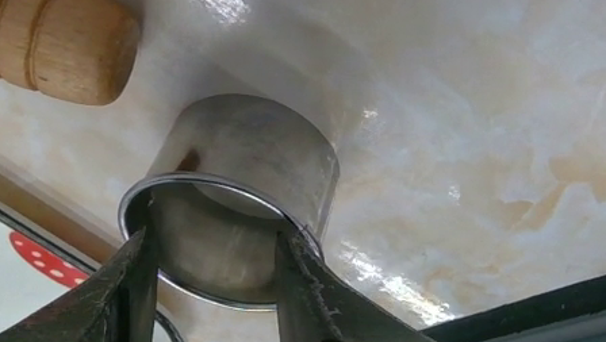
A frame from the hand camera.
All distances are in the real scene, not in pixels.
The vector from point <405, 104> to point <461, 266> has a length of 7.1 cm.
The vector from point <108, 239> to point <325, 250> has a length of 9.5 cm.
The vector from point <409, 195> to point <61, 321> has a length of 12.1 cm.
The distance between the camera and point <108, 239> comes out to 24.2 cm.
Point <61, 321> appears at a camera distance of 8.4 cm.
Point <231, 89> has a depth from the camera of 16.8 cm.
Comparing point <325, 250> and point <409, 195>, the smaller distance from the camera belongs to point <409, 195>.
